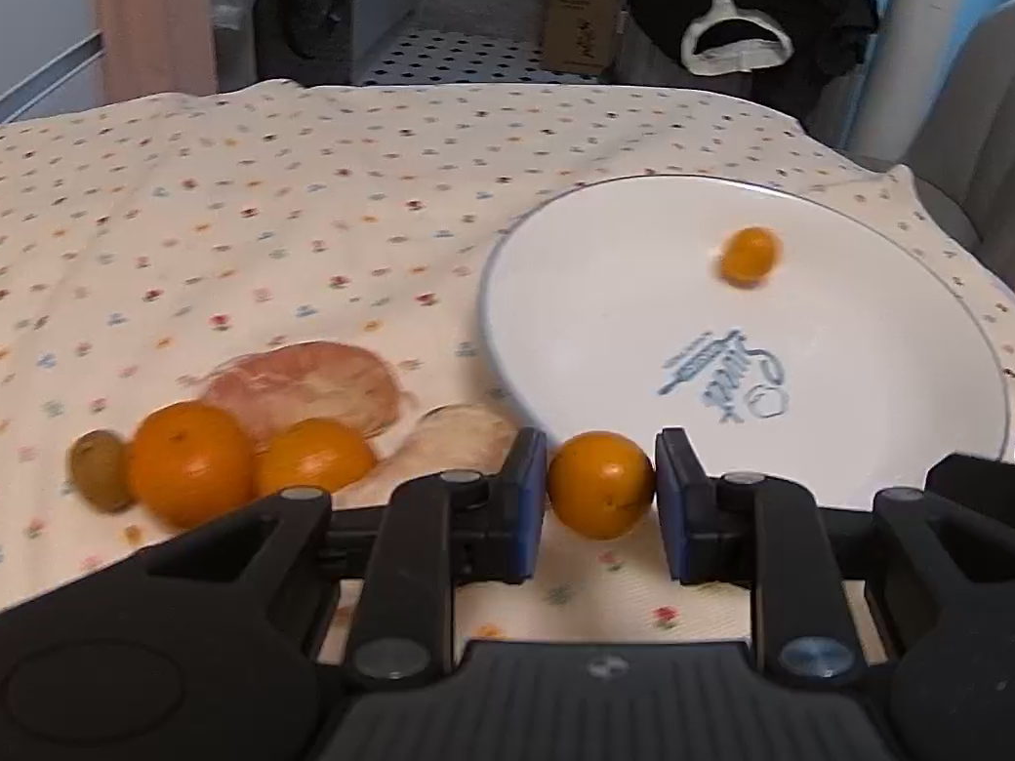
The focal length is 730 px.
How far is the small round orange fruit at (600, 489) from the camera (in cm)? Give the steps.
Real span ≈ 2.2 cm
Endpoints: (600, 431), (600, 540)
Span in pixels = 540 − 431 = 109 px
Depth = focal length × real span ÷ span in pixels = 730 × 2.2 ÷ 109 = 14.7 cm
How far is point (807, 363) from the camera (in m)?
0.30
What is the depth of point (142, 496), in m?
0.17
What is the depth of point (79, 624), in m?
0.05
